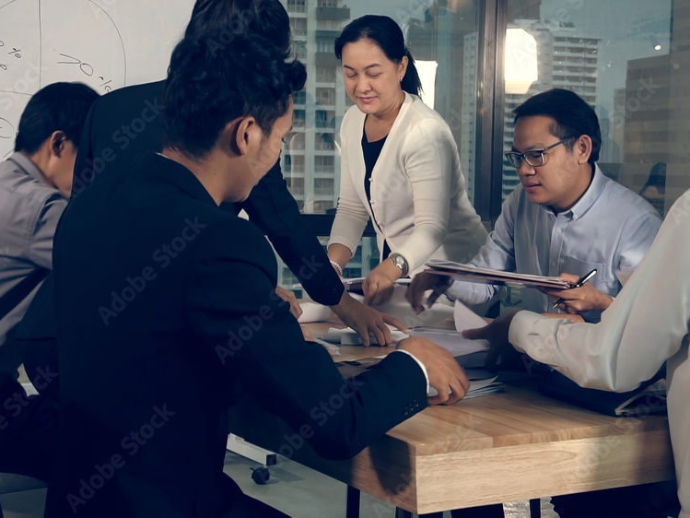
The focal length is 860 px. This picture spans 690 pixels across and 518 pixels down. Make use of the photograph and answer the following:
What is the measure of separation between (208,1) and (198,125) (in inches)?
25.9

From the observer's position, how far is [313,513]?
3050 mm

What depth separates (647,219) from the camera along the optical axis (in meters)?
2.21

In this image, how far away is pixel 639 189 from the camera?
4691 millimetres

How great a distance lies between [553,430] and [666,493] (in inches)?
25.8

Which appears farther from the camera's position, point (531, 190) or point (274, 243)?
point (531, 190)

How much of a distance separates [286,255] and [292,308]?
0.22 meters

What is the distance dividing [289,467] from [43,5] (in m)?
2.09

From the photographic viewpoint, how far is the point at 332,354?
1.77 metres

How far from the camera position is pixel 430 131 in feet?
9.35

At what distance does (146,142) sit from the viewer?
1.59 metres

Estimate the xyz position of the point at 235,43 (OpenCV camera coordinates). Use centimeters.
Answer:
(-15, -29, 117)

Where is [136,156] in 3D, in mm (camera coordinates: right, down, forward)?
(-377, -186, 1564)

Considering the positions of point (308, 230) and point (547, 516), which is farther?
point (547, 516)

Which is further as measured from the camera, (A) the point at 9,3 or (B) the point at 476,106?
(B) the point at 476,106

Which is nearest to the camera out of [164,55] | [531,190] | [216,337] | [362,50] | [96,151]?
[216,337]

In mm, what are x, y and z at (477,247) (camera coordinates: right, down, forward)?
(471, -41, 3050)

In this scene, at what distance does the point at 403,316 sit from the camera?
2.25 m

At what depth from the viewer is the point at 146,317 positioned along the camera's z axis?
1.03 m

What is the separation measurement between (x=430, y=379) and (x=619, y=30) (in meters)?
3.85

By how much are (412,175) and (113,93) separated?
130 cm

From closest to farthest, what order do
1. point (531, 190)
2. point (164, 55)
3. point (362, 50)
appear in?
point (531, 190), point (362, 50), point (164, 55)

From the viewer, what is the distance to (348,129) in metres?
3.12
